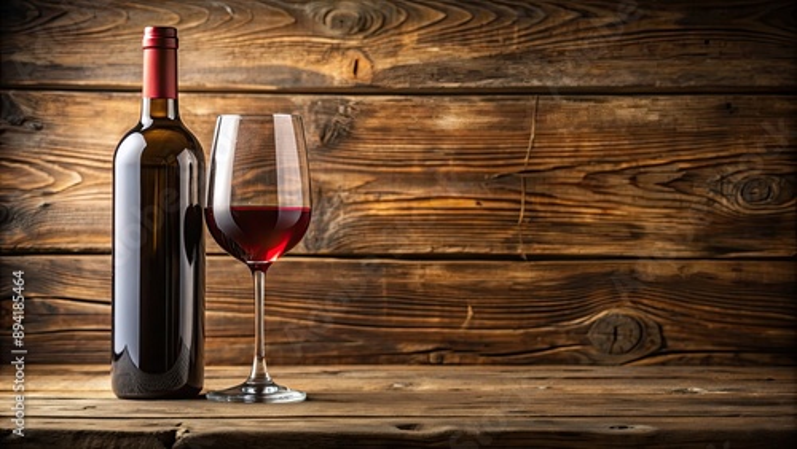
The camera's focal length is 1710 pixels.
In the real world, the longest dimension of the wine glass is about twenty-three centimetres.
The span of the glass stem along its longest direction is nine centimetres.
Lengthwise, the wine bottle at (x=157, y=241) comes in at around thirty centimetres.
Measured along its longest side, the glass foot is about eight centimetres.
